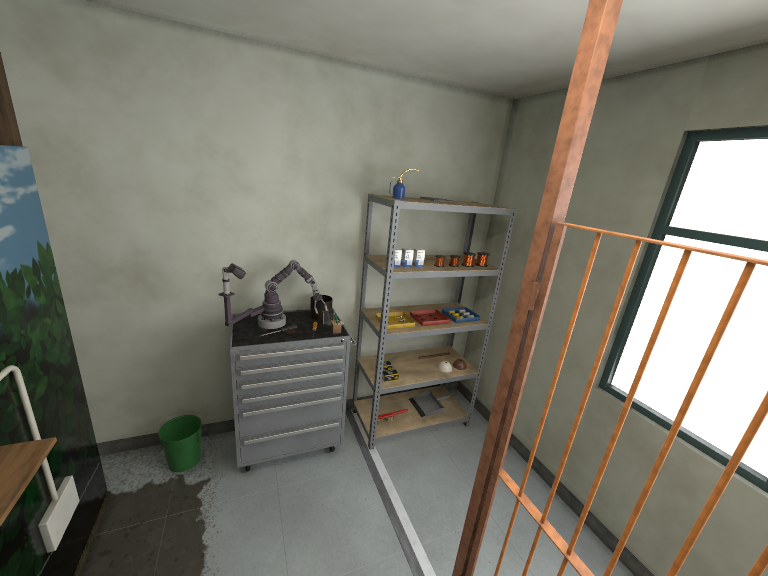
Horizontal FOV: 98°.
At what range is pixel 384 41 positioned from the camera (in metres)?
1.634

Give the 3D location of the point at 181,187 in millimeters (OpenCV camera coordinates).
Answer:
(-1148, -570, 1876)

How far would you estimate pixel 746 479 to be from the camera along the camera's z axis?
140.5cm

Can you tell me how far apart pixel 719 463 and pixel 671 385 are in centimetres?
35.5

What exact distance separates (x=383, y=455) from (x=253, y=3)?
105.31 inches

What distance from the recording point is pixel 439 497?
7.004ft

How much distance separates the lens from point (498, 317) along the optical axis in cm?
270.7

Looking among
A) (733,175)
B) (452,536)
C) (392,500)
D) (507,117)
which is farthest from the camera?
(507,117)

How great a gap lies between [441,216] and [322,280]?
40.91 inches

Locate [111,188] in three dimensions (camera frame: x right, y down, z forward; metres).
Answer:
(-1.450, -0.529, 1.760)

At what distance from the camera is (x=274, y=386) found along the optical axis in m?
1.966

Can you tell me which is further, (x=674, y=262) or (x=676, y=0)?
(x=674, y=262)

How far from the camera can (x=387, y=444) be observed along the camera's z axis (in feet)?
8.254

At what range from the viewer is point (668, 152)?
5.211 ft

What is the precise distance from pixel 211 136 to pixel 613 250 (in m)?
2.332

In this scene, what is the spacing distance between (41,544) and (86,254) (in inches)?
52.40

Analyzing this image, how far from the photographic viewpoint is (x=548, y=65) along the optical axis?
1734 millimetres

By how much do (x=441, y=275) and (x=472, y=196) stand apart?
846mm

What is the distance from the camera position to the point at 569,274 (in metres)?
2.099

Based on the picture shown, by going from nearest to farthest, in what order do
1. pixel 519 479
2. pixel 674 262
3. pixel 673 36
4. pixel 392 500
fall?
pixel 673 36 → pixel 674 262 → pixel 392 500 → pixel 519 479

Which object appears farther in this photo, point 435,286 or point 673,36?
point 435,286

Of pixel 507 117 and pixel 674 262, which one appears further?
pixel 507 117

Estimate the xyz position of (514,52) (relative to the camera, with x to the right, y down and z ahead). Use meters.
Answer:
(0.636, -1.147, 1.612)
